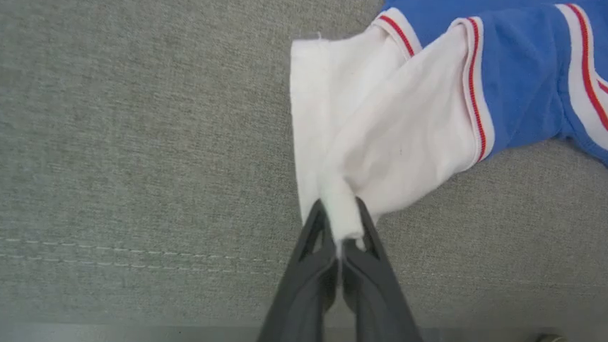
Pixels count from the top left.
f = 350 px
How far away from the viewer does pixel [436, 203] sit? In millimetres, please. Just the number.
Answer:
197
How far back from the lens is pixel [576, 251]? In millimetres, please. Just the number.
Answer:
225
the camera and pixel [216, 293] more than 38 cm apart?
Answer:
no
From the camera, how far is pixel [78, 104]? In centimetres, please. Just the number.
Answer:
15.5
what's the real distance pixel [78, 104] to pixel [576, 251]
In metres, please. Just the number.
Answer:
0.313
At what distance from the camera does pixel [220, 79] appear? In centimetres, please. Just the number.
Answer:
17.0
